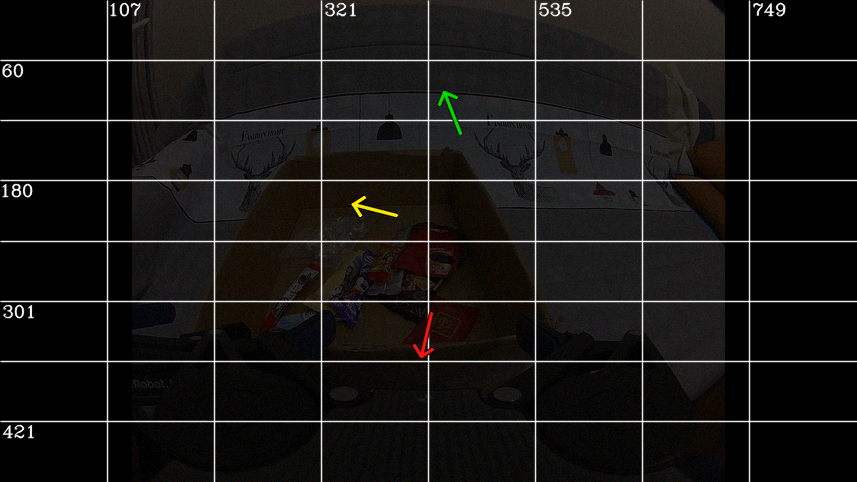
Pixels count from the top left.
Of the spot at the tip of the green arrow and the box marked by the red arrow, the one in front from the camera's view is the box marked by the red arrow.
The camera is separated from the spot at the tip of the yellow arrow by 47 cm.
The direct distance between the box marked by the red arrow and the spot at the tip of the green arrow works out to 62 cm.
